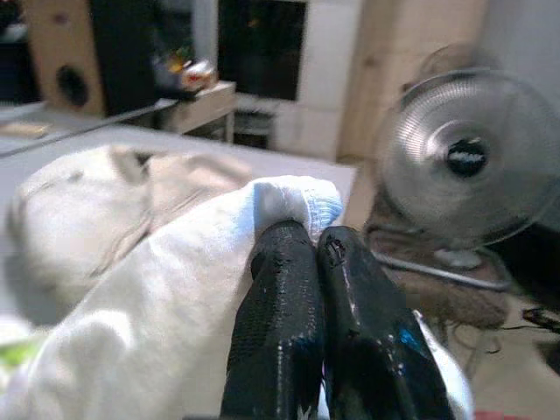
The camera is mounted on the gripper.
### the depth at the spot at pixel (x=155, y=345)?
98 millimetres

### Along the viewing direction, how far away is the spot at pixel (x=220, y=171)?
541 millimetres

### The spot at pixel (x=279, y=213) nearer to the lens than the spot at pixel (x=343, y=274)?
no

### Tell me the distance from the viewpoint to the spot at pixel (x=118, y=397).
101 millimetres

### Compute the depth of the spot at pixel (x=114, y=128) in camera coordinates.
912 millimetres

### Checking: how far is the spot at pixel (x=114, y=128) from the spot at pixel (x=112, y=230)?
635 millimetres

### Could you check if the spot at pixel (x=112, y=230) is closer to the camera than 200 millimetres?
no

